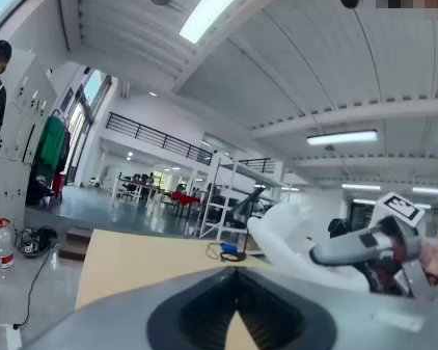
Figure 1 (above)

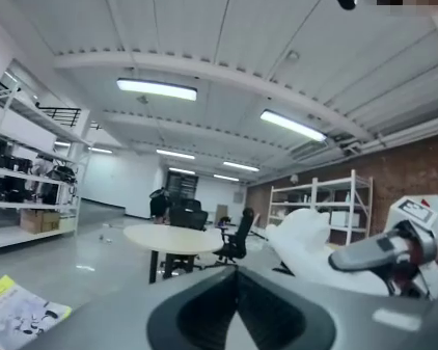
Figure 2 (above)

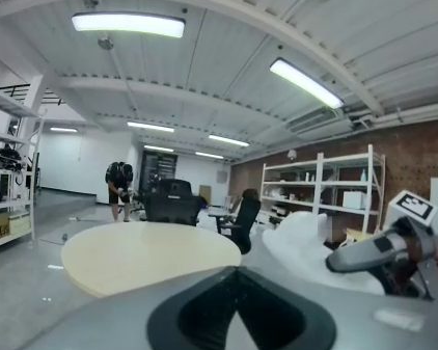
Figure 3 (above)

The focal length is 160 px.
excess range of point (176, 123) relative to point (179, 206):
3.08 meters
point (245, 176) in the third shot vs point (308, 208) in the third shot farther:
point (245, 176) in the third shot
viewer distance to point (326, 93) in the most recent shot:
1.59 meters
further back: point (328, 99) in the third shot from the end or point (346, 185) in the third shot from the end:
point (346, 185) in the third shot from the end
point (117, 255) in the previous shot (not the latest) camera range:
2.08 meters
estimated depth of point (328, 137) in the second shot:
2.66 meters
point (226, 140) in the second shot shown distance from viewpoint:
3.72 meters
